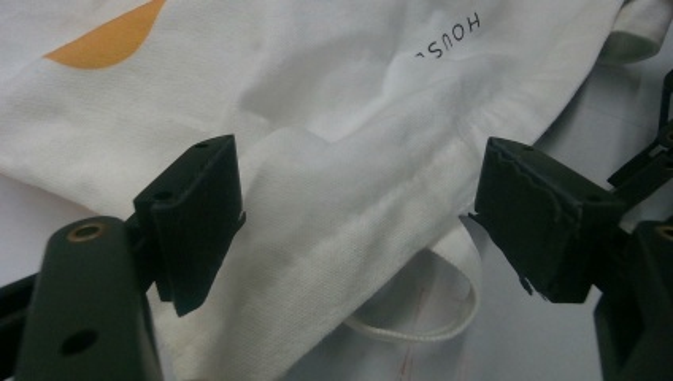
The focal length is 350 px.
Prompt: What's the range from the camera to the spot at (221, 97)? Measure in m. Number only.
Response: 0.150

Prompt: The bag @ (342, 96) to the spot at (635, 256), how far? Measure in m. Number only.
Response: 0.121

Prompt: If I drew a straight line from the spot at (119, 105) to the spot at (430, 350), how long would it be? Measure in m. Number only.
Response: 0.172

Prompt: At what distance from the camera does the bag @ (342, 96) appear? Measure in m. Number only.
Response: 0.157

